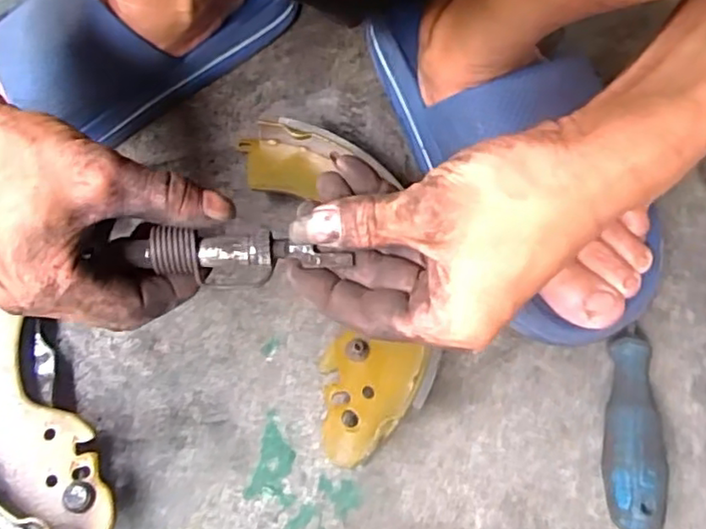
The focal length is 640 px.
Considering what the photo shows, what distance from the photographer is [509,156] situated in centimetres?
25.6

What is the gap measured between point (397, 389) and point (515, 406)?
0.07 metres

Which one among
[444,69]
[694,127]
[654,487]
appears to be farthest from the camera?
[444,69]

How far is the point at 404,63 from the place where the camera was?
0.45m

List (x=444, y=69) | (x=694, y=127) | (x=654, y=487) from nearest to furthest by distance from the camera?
(x=694, y=127)
(x=654, y=487)
(x=444, y=69)

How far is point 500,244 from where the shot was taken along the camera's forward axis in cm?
25.5

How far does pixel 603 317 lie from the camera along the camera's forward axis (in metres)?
0.37

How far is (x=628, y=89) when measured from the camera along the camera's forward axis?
266 millimetres

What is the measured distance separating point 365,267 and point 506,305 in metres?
0.07

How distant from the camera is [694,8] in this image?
0.894ft

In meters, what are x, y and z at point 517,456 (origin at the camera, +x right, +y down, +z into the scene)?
(0.084, 0.098, 0.373)

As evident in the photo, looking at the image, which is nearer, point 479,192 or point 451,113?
point 479,192

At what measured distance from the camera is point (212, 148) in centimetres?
44.0

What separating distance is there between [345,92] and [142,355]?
0.774 ft

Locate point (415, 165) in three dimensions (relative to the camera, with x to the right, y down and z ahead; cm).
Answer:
(4.1, -7.1, 44.5)

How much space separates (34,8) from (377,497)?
376mm

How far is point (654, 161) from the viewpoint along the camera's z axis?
25.1 centimetres

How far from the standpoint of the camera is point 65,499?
0.32 m

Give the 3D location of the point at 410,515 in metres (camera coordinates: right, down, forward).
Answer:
(0.026, 0.125, 0.357)

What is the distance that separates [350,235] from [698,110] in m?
0.14

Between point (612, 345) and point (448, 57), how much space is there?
0.19 metres

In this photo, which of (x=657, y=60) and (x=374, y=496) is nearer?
(x=657, y=60)

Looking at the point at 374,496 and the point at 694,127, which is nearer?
the point at 694,127
